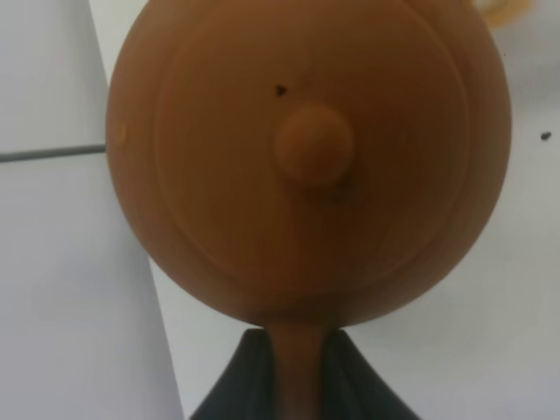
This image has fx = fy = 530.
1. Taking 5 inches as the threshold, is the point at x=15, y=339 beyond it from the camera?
Yep.
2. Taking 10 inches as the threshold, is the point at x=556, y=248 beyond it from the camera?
Nope.
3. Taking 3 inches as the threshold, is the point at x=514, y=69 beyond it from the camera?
Yep.
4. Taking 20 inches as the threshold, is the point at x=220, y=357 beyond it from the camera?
Nope.
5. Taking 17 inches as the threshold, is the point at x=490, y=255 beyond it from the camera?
Nope.
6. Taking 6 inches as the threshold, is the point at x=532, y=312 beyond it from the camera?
Yep.
